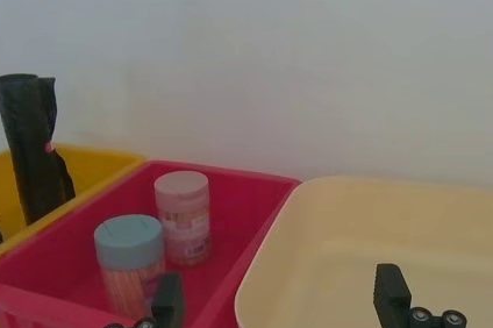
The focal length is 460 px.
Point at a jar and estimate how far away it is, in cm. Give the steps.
Pixel: (183, 191)
Edge pixels: (181, 171), (184, 264)
Size in the image = √((184 - 181)² + (264 - 171)²) = 93 px
True size ≈ 8.6 cm
Depth = focal length × true size / size in the image = 460 × 8.6 / 93 = 42.5 cm
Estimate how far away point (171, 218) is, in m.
0.404
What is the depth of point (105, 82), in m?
0.553
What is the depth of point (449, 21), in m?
0.412
